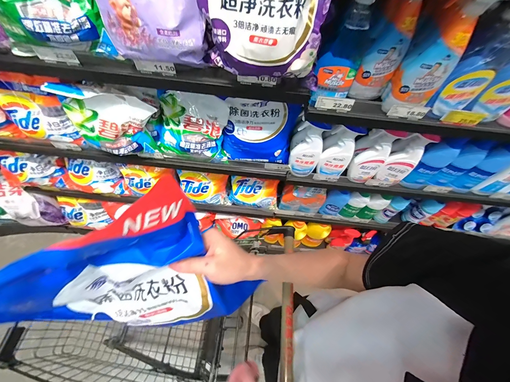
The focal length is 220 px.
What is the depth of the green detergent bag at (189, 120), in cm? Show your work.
Edge pixels: (162, 115), (229, 115)
True size ≈ 22.0 cm
Size in pixels = 229 − 162 = 67 px
Depth = focal length × true size / size in pixels = 220 × 22.0 / 67 = 72.2 cm
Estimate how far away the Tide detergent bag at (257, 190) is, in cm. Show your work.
Edge pixels: (229, 192), (277, 197)
True size ≈ 21.5 cm
Size in pixels = √((277 − 229)² + (197 − 192)²) = 48 px
Depth = focal length × true size / size in pixels = 220 × 21.5 / 48 = 98.5 cm
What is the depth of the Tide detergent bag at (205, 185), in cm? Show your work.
Edge pixels: (180, 185), (226, 190)
True size ≈ 20.6 cm
Size in pixels = √((226 − 180)² + (190 − 185)²) = 46 px
Depth = focal length × true size / size in pixels = 220 × 20.6 / 46 = 98.5 cm
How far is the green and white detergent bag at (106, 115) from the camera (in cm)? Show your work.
Edge pixels: (41, 86), (159, 151)
True size ≈ 40.3 cm
Size in pixels = √((159 − 41)² + (151 − 86)²) = 135 px
Depth = focal length × true size / size in pixels = 220 × 40.3 / 135 = 65.7 cm
